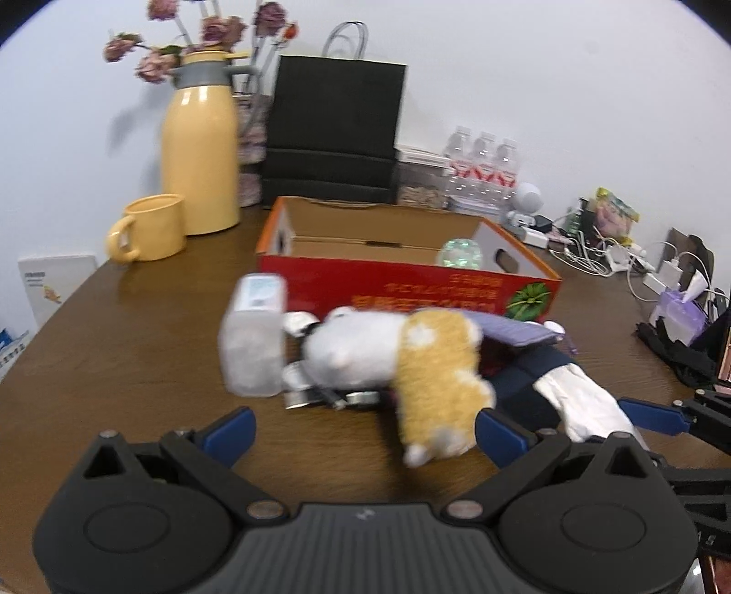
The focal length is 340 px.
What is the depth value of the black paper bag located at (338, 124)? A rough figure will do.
approx. 0.56 meters

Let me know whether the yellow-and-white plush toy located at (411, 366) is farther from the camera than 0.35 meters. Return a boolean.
false

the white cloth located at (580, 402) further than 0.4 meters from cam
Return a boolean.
false

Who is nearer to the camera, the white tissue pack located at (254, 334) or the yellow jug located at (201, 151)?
the white tissue pack

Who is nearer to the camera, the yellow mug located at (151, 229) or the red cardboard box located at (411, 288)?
the red cardboard box

